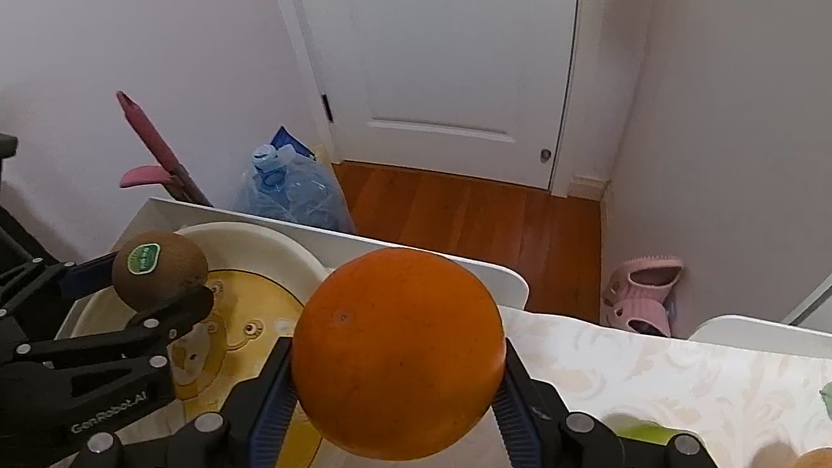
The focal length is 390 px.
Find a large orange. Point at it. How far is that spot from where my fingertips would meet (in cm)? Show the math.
Where the fingertips would meet: at (394, 355), depth: about 12.9 cm
Large orange: at (397, 355), depth: about 8.2 cm
Ahead = object depth - fingertip depth = 8.2 - 12.9 = -4.7 cm
Right of the fingertips: about 0.0 cm
Down from the fingertips: about -1.3 cm
Total distance = sqrt(ahead^2 + right^2 + down^2) = sqrt((-4.7)^2 + 0.0^2 + (-1.3)^2) = 4.9 cm
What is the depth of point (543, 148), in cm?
108.5
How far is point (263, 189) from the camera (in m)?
0.793
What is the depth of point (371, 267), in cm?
9.8
